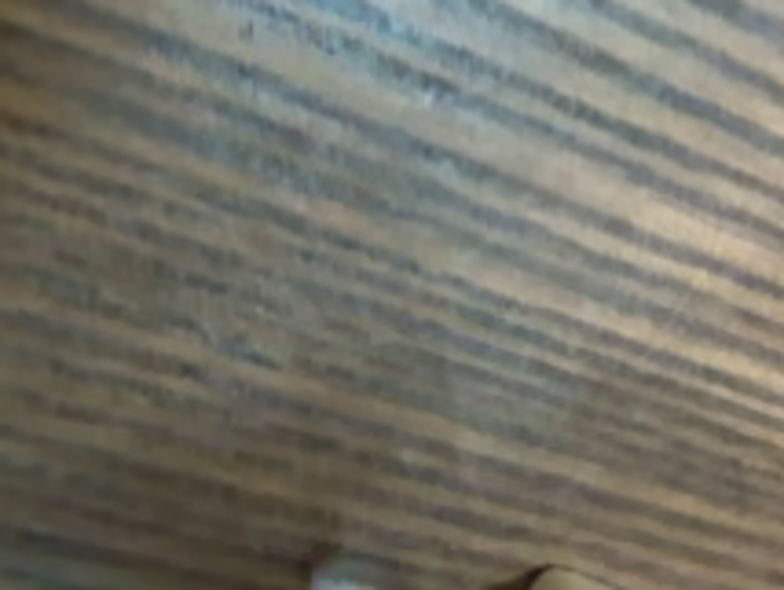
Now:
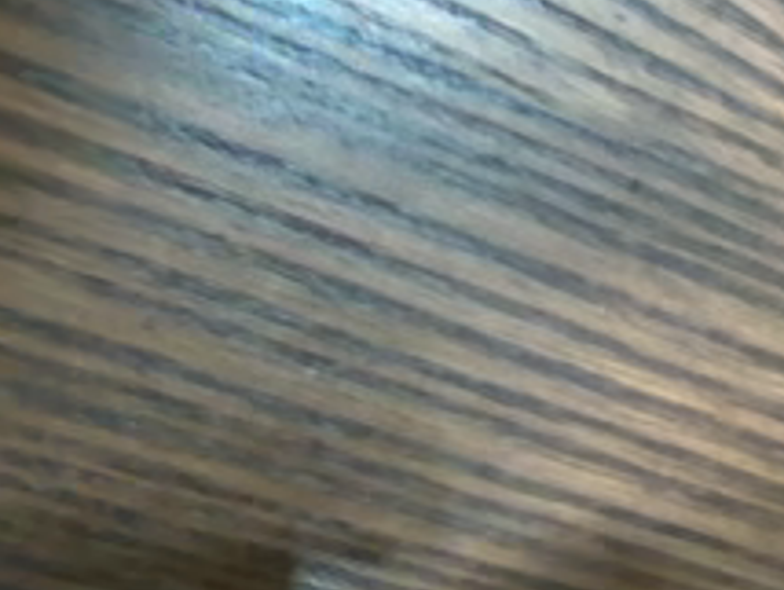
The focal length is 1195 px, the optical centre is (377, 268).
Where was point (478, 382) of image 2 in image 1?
[613, 121]
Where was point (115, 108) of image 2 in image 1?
out of view
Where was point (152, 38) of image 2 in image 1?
out of view
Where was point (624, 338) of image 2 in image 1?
[779, 78]
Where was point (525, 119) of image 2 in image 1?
out of view
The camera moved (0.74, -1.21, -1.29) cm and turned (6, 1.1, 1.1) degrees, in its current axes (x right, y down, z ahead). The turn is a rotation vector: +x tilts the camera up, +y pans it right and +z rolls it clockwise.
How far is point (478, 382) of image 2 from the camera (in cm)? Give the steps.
Same point in image 1: (613, 121)
Lens distortion: small
Corrected for the turn = (613, 121) rotated by (-6, -1.1, -1.1) degrees = (586, 243)
Parallax in y = 243 - 382 = -139 px
Pixels from centre = 243 - 268 = -25 px
Depth = (focal length * move down - pixels from centre * move ahead) / parallax = (1195 * (-1.21) - (-25) * (-1.29)) / (-139) = (-1445.95 - 32.25) / (-139) = -1478.2 / (-139) = 10.6 cm
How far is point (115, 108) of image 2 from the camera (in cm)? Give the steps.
Same point in image 1: out of view, so can't triangulate
Depth: about 9.2 cm
